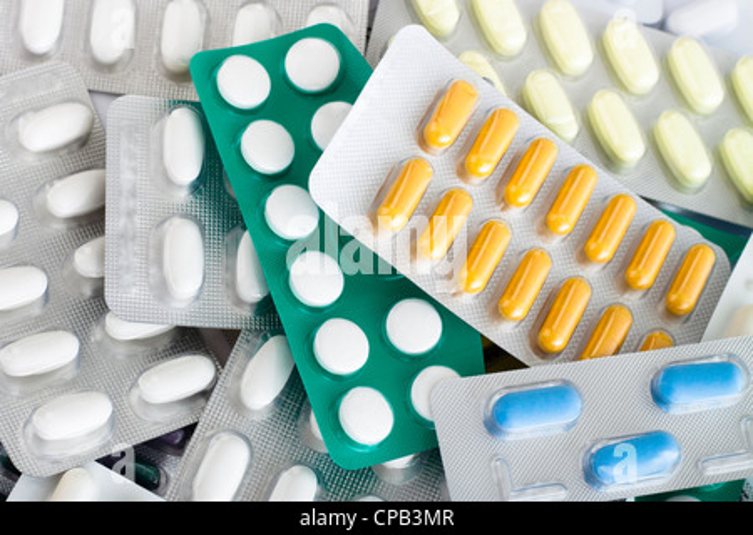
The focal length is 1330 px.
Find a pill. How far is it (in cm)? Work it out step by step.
Pixel: (633, 460)
Edges: (586, 472), (681, 450)
Size in pixels = sqrt((681 - 586)^2 + (472 - 450)^2) = 98 px
Real size: about 1.6 cm
Depth = focal length * real size / size in pixels = 1330 * 1.6 / 98 = 21.7 cm
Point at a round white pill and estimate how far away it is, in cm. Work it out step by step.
Pixel: (317, 280)
Edges: (298, 256), (333, 301)
Size in pixels = sqrt((333 - 298)^2 + (301 - 256)^2) = 57 px
Real size: about 1.0 cm
Depth = focal length * real size / size in pixels = 1330 * 1.0 / 57 = 23.3 cm
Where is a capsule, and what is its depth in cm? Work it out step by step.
Pixel: (484, 256)
Edges: (466, 293), (502, 223)
Size in pixels = sqrt((502 - 466)^2 + (293 - 223)^2) = 79 px
Real size: about 1.4 cm
Depth = focal length * real size / size in pixels = 1330 * 1.4 / 79 = 23.6 cm
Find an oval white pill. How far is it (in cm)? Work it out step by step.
Pixel: (266, 373)
Edges: (250, 408), (285, 336)
Size in pixels = sqrt((285 - 250)^2 + (408 - 336)^2) = 80 px
Real size: about 1.4 cm
Depth = focal length * real size / size in pixels = 1330 * 1.4 / 80 = 23.3 cm
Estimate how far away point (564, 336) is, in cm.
23.4
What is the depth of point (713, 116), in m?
0.262
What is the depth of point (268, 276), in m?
0.235
